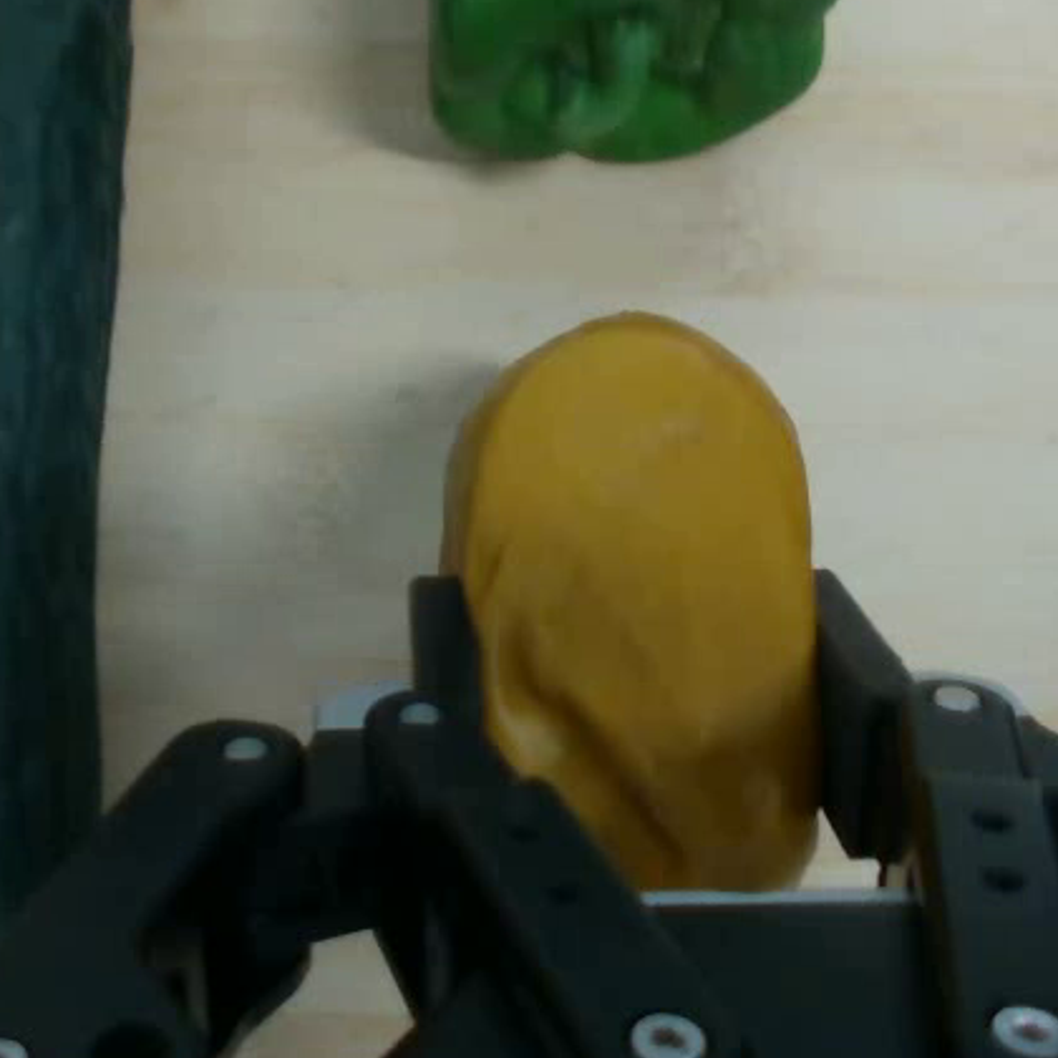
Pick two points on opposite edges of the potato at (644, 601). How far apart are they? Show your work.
Physical size ≈ 3.9 cm
Edges: (470, 605), (815, 598)
Size in pixels = √((815 − 470)² + (605 − 598)²) = 345 px
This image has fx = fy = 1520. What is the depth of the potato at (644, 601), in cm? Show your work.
Distance from the camera = focal length × physical size / size in pixels = 1520 × 3.9 / 345 = 17.2 cm
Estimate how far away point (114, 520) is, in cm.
25.8
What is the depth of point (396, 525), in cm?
25.9
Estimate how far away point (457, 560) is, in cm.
18.2
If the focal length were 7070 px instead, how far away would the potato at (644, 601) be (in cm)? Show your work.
Distance from the camera = focal length × physical size / size in pixels = 7070 × 3.9 / 345 = 79.9 cm
